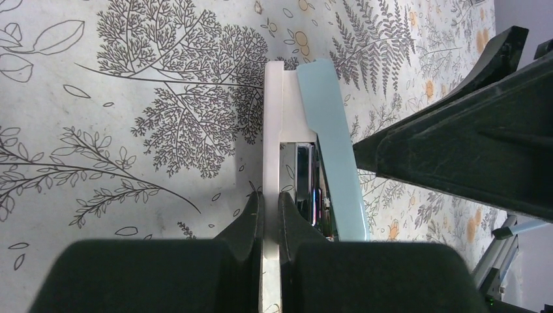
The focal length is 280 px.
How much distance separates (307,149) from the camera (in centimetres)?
14.8

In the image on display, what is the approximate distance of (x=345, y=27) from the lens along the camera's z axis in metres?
0.220

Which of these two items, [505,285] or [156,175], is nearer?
[156,175]

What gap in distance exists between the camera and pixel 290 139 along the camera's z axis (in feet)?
0.463

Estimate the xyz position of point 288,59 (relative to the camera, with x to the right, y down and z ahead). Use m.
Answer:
(0.007, -0.064, 0.180)

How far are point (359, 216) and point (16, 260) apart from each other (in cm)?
13.8

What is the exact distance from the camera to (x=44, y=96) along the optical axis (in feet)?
0.332

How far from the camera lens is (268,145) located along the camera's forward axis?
0.458 ft

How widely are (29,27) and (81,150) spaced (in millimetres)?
46

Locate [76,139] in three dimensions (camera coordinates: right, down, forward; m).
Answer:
(-0.078, -0.008, 0.107)

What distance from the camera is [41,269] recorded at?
0.329ft

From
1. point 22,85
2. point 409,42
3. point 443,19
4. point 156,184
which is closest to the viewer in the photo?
point 22,85

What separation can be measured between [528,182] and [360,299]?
97 millimetres

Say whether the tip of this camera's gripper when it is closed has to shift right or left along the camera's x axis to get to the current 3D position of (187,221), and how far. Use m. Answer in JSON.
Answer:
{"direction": "left", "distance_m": 0.042}

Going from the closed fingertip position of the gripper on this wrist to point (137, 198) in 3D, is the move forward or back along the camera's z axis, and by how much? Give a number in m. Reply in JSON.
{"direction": "back", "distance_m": 0.028}

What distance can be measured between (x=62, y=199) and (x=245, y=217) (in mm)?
69

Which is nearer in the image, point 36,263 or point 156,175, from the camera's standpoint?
point 36,263

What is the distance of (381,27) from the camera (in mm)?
255

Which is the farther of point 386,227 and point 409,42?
point 409,42

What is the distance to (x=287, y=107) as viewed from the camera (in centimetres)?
14.2

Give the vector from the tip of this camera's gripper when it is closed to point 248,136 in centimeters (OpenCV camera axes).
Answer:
(-1.5, -3.2, 1.0)

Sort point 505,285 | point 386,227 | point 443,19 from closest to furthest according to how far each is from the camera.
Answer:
point 386,227, point 443,19, point 505,285

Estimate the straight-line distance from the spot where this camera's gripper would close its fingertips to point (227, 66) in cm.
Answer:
7.3

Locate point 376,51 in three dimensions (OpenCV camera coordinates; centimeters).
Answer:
(8.8, -9.6, 25.0)

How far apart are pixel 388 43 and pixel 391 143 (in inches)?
8.06

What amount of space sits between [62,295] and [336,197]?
121 mm

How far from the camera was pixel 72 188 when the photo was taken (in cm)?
10.6
